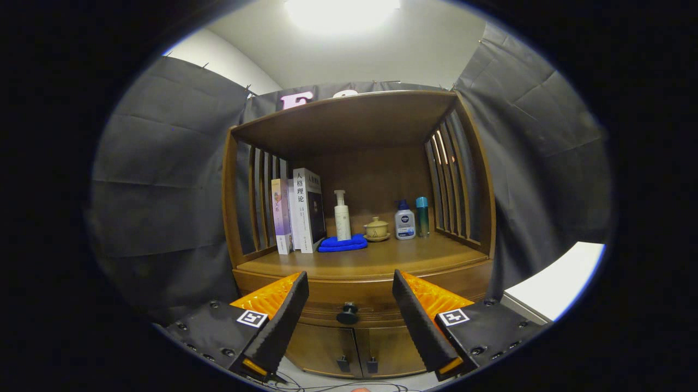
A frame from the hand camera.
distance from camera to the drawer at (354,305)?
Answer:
28 cm
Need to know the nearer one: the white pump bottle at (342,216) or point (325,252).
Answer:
Point (325,252)
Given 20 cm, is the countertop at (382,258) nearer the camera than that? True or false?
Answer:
False
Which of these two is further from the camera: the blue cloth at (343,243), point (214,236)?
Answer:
Point (214,236)
